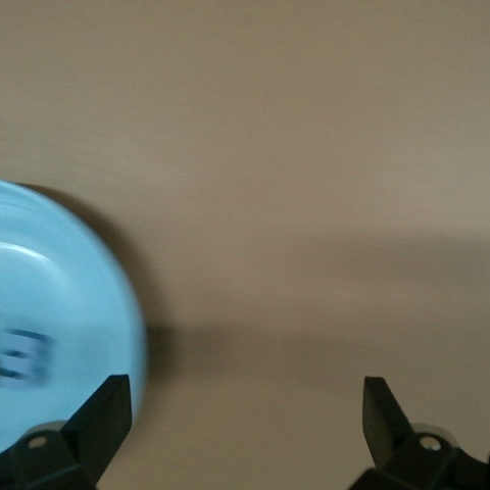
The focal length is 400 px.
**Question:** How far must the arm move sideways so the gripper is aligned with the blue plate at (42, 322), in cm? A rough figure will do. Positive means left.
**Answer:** 13

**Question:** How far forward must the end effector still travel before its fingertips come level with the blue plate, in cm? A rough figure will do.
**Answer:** 8

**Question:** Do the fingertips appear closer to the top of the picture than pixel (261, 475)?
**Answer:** yes

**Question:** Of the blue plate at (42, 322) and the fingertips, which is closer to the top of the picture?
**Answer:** the blue plate at (42, 322)

